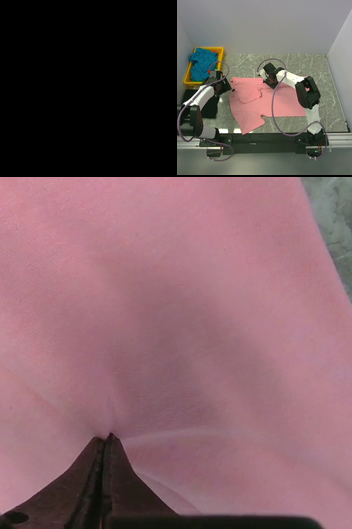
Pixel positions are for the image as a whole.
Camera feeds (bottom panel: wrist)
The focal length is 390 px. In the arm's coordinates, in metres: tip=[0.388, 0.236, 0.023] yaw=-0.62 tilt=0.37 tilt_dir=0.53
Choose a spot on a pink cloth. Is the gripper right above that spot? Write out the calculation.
Pink cloth: pixel (107, 384)
Where the gripper would land: (104, 441)
Error right in the image ≈ 0.001 m
Error up in the image ≈ 0.026 m
Image right, in the arm's axes = (cos(yaw), sin(yaw)) = (cos(-0.62), sin(-0.62)) = (0.814, -0.581)
Image up, in the arm's axes = (-sin(yaw), cos(yaw)) = (0.581, 0.814)
Move = error right × image right + error up × image up = 0.001 × (0.814, -0.581) + 0.026 × (0.581, 0.814) = (0.016, 0.021) m
Goal = tip + move = (0.388, 0.236) + (0.016, 0.021) = (0.404, 0.257) m
Length of the move = √(0.016² + 0.021²) = 0.026 m
Lined up (within 0.02 m)? 0.026 ≥ 0.02, so no
